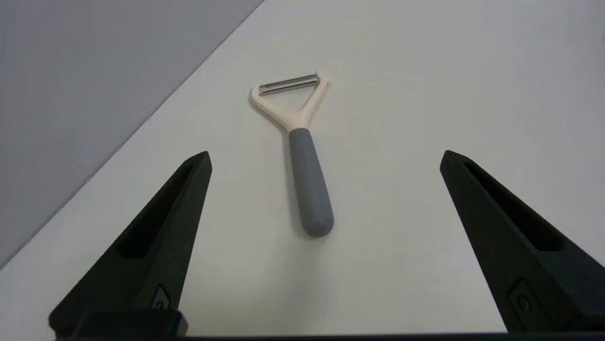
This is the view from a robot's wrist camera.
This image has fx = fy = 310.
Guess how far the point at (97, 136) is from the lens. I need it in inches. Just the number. 9.6
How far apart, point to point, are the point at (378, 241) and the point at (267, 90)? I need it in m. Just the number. 0.164
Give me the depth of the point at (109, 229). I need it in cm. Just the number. 24.6
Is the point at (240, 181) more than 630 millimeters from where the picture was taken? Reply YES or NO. NO
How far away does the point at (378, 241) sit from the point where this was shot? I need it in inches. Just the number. 9.1
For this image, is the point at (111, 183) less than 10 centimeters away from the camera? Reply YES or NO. NO
